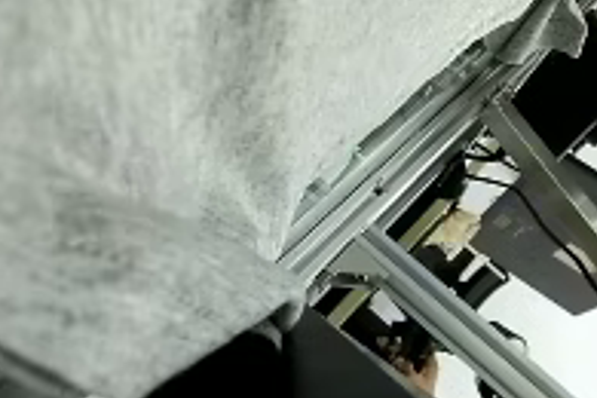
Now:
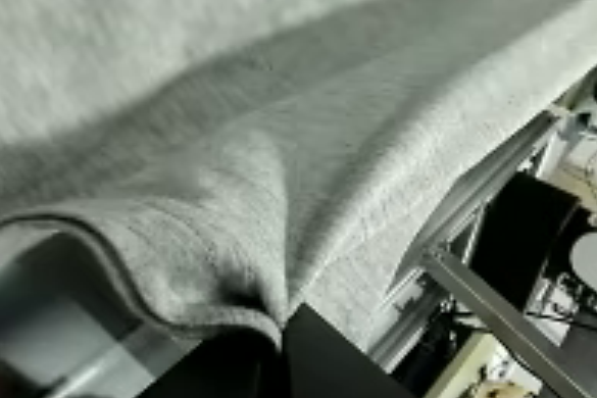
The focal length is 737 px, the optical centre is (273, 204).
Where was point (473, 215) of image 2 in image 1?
[535, 58]
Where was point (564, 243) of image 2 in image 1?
out of view
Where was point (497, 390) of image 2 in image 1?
[457, 214]
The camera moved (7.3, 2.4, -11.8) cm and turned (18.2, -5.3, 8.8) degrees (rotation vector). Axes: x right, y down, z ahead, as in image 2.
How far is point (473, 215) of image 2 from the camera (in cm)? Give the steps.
Same point in image 1: (535, 58)
Lens distortion: small
Without the rotation = (535, 58) rotated by (-18.2, 5.3, -8.8) degrees = (600, 248)
Disparity in x = 600 - 473 = 127 px
Pixels from centre = 600 - 273 = 327 px
Depth = (focal length * move right - pixels from centre * move ahead) / disparity = (737 * 7.3 - 327 * (-11.8)) / 127 = (5380.1 - (-3858.6)) / 127 = 9238.7 / 127 = 72.7 cm
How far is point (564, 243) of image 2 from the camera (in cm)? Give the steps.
Same point in image 1: out of view, so can't triangulate
Estimated depth ~ 72.9 cm
